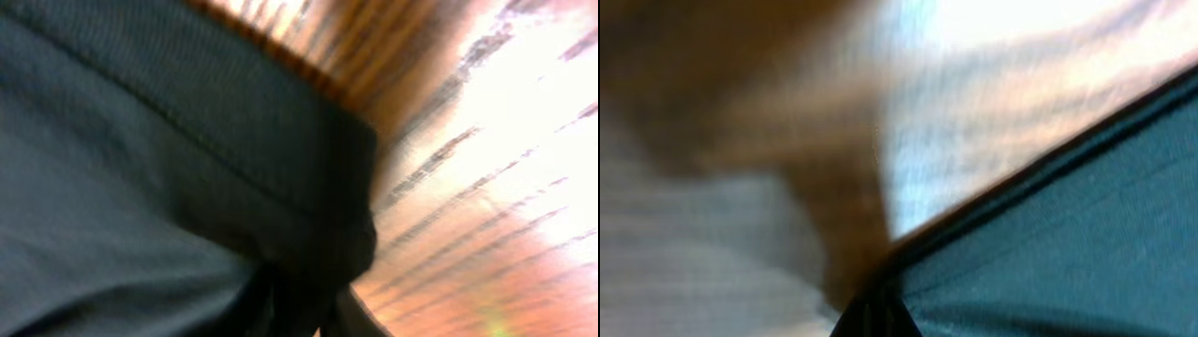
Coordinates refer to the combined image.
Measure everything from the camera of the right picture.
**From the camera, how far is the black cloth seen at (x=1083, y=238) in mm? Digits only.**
92

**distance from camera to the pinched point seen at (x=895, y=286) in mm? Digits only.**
91

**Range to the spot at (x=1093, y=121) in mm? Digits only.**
71

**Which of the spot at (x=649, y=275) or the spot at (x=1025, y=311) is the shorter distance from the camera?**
spot at (x=649, y=275)

